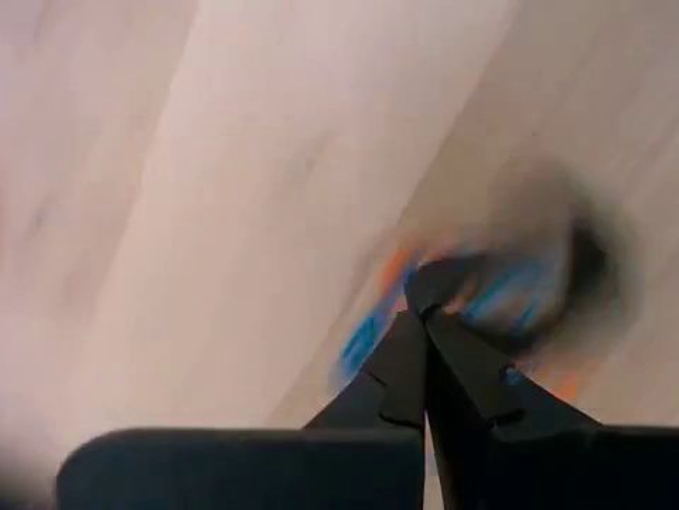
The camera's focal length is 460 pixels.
<question>Tell me whether point (x=277, y=343) is closer to the camera than point (x=519, y=271).</question>
<answer>No</answer>
<question>depth of point (x=553, y=356)
Use centimetres.</question>
<answer>Approximately 17.5 cm</answer>
<question>If I'm looking through this camera, how far away is point (x=227, y=121)? Use centimetres.</question>
<answer>Approximately 16.4 cm</answer>
<question>What's the distance from my viewpoint to point (x=485, y=403)? Use centimetres.</question>
<answer>Approximately 6.2 cm</answer>
<question>How far does the camera sit from point (x=24, y=255)? Use centimetres.</question>
<answer>Approximately 19.4 cm</answer>
<question>Q: distance between point (x=553, y=356) and point (x=519, y=271)? Use centimetres.</question>
<answer>Approximately 4.0 cm</answer>
<question>distance camera point (x=531, y=191)
Use centimetres.</question>
<answer>Approximately 15.6 cm</answer>
